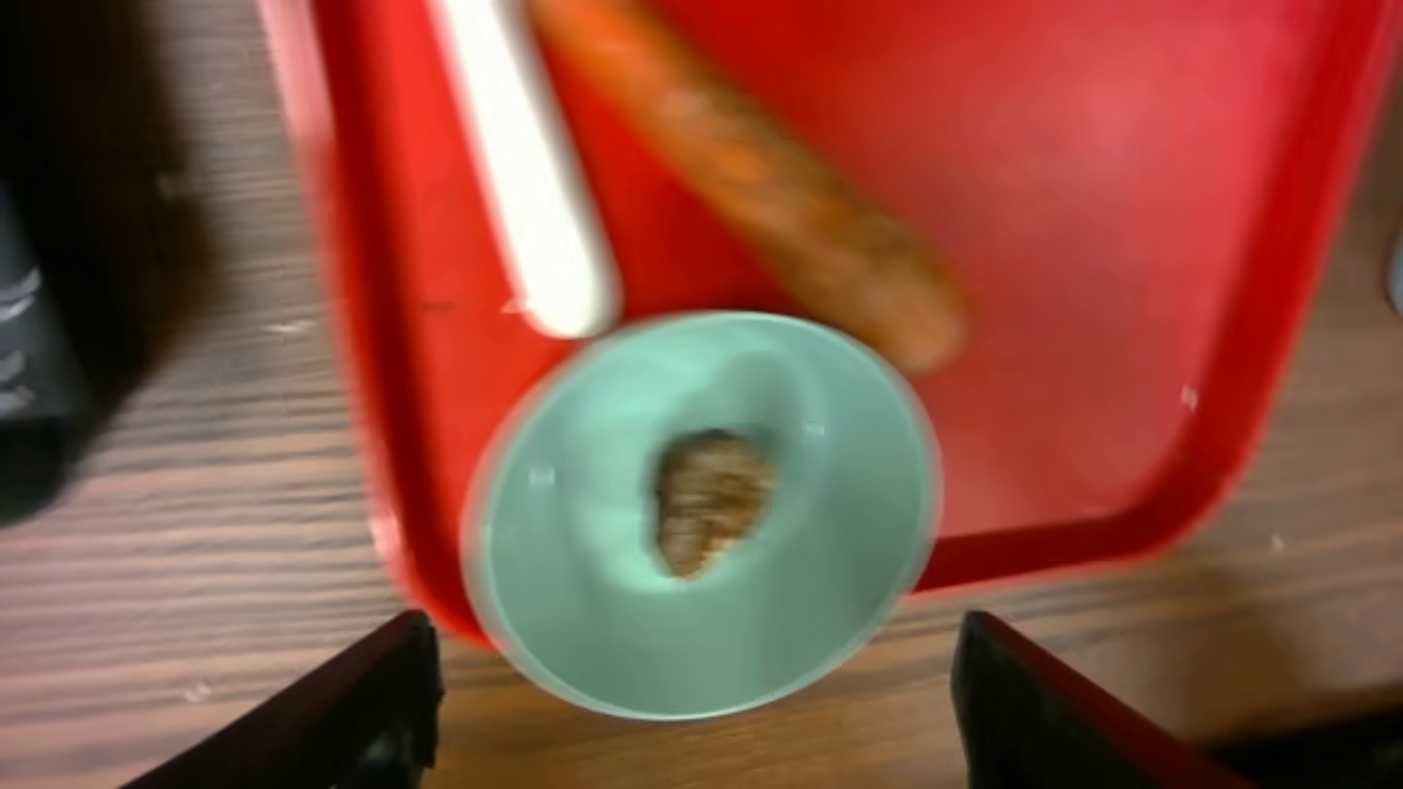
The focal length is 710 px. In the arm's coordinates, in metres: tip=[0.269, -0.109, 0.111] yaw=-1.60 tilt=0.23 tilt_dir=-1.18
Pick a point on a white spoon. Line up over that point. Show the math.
White spoon: at (527, 165)
Spot straight below the gripper: (614, 373)
Error right in the picture ≈ -0.020 m
Error up in the picture ≈ 0.055 m
Picture right, in the arm's axes = (cos(yaw), sin(yaw)) = (cos(-1.60), sin(-1.60)) = (-0.029, -1.000)
Picture up, in the arm's axes = (-sin(yaw), cos(yaw)) = (1.000, -0.029)
Move = error right · picture right + error up · picture up = -0.020 · (-0.029, -1.000) + 0.055 · (1.000, -0.029) = (0.056, 0.018) m
New position = tip + move = (0.269, -0.109) + (0.056, 0.018) = (0.325, -0.091) m
Distance to move = √(0.056² + 0.018²) = 0.059 m
Lined up already (within 0.02 m)? 0.059 ≥ 0.02, so no
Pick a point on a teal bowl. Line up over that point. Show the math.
Teal bowl: at (823, 538)
Spot straight below the gripper: (614, 373)
Error right in the picture ≈ 0.065 m
Error up in the picture ≈ -0.058 m
Picture right, in the arm's axes = (cos(yaw), sin(yaw)) = (cos(-1.60), sin(-1.60)) = (-0.029, -1.000)
Picture up, in the arm's axes = (-sin(yaw), cos(yaw)) = (1.000, -0.029)
Move = error right · picture right + error up · picture up = 0.065 · (-0.029, -1.000) + (-0.058) · (1.000, -0.029) = (-0.060, -0.063) m
New position = tip + move = (0.269, -0.109) + (-0.060, -0.063) = (0.209, -0.172) m
Distance to move = √((-0.060)² + (-0.063)²) = 0.087 m
Lined up already (within 0.02 m)? 0.087 ≥ 0.02, so no
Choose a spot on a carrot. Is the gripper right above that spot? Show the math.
Carrot: at (746, 176)
Spot straight below the gripper: (614, 373)
Error right in the picture ≈ 0.031 m
Error up in the picture ≈ 0.054 m
Picture right, in the arm's axes = (cos(yaw), sin(yaw)) = (cos(-1.60), sin(-1.60)) = (-0.029, -1.000)
Picture up, in the arm's axes = (-sin(yaw), cos(yaw)) = (1.000, -0.029)
Move = error right · picture right + error up · picture up = 0.031 · (-0.029, -1.000) + 0.054 · (1.000, -0.029) = (0.053, -0.033) m
New position = tip + move = (0.269, -0.109) + (0.053, -0.033) = (0.322, -0.142) m
Distance to move = √(0.053² + (-0.033)²) = 0.062 m
Lined up (within 0.02 m)? 0.062 ≥ 0.02, so no
